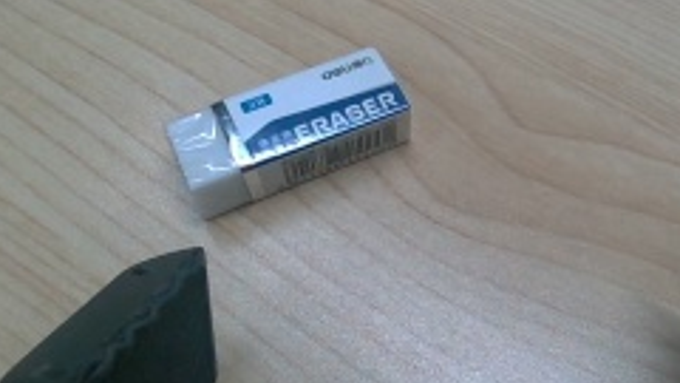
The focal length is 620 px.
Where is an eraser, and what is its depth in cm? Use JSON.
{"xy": [287, 131], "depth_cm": 11.5}
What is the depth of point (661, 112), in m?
0.129
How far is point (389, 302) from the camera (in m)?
0.110
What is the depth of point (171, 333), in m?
0.076
